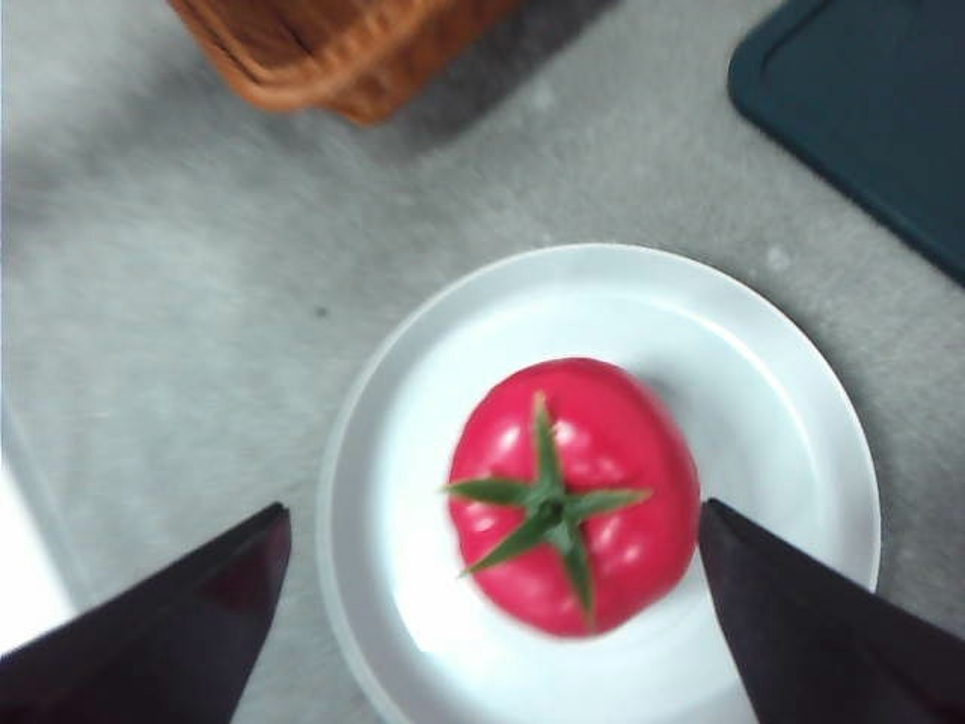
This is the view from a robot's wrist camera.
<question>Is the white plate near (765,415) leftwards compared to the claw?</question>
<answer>No</answer>
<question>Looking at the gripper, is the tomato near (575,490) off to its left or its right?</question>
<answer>Right!</answer>
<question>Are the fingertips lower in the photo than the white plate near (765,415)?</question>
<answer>Yes.</answer>
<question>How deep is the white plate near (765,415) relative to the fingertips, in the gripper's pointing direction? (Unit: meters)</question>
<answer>About 0.106 meters.</answer>
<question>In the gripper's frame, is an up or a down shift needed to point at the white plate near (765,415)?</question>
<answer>You'd move down.</answer>
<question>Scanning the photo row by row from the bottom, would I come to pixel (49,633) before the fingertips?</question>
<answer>Yes.</answer>
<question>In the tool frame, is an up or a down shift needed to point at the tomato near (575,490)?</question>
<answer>Move down.</answer>
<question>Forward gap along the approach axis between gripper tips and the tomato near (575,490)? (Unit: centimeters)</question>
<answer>Roughly 5.5 centimeters ahead of the tips.</answer>
